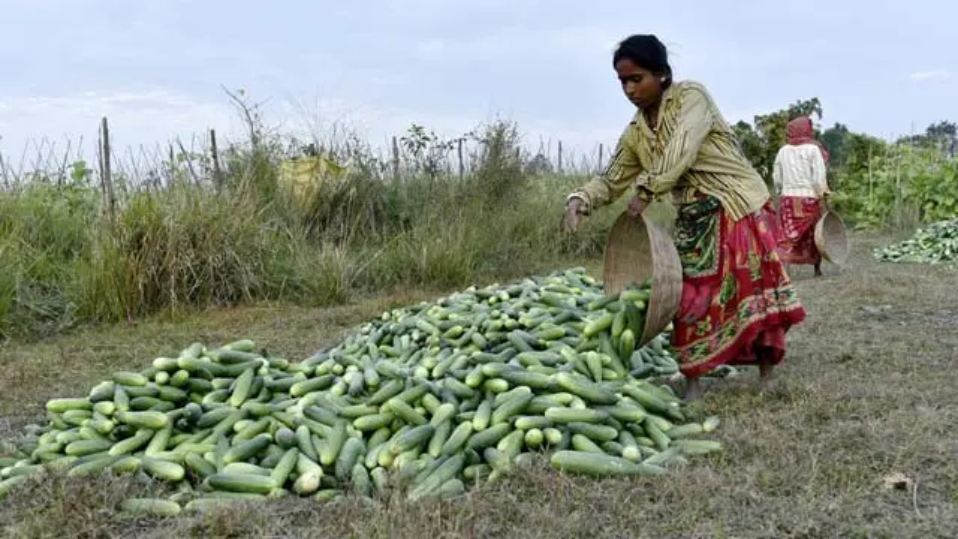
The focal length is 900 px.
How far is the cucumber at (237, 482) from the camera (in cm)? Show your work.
Opposite edges: (206, 480), (276, 485)
Actual size ≈ 27.6 cm
Apparent size = sqrt((276 - 206)^2 + (485 - 480)^2) = 70 px
Depth = focal length * actual size / apparent size = 900 * 27.6 / 70 = 354.9 cm
